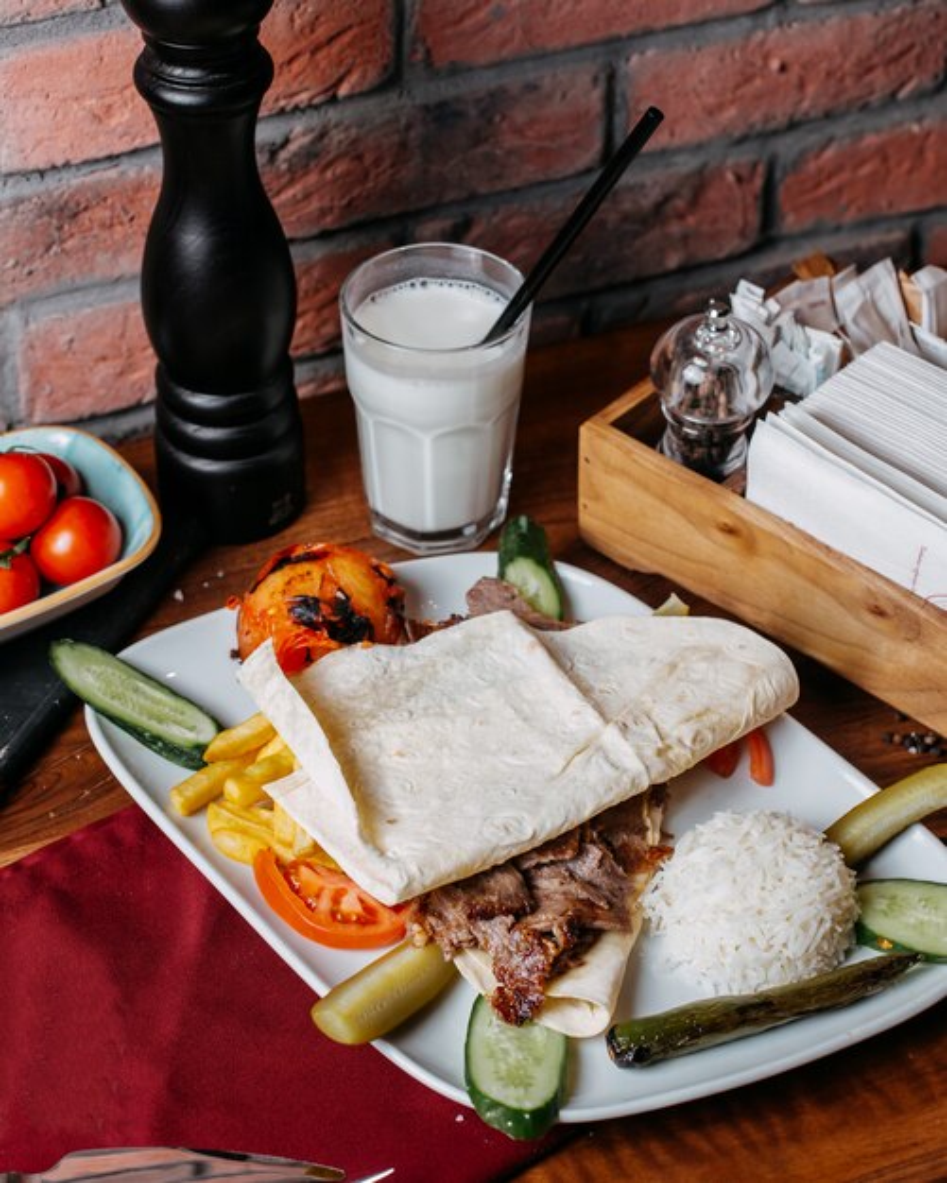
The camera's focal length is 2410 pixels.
* **the white rice portion at (753, 904) to the black drinking straw at (577, 222) straight line:** 31.5 centimeters
* **closer: pixel (757, 223) or the lavash flatbread at (501, 734):** The lavash flatbread at (501, 734)
* **the white rice portion at (753, 904) depth estimate:** 88.4 centimeters
* **pixel (524, 739) depth:** 92.4 centimeters
